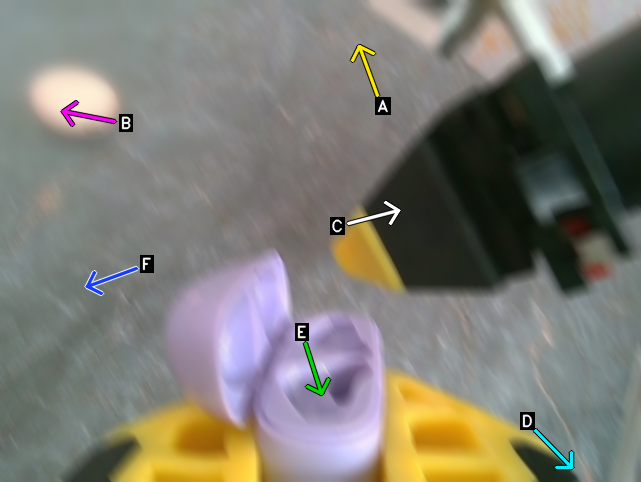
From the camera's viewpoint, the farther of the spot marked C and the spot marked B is the spot marked B.
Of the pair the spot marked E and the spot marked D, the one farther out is the spot marked D.
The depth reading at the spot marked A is 48.4cm.
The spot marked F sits 21.2cm from the camera.
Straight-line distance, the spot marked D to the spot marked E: 27.4cm.
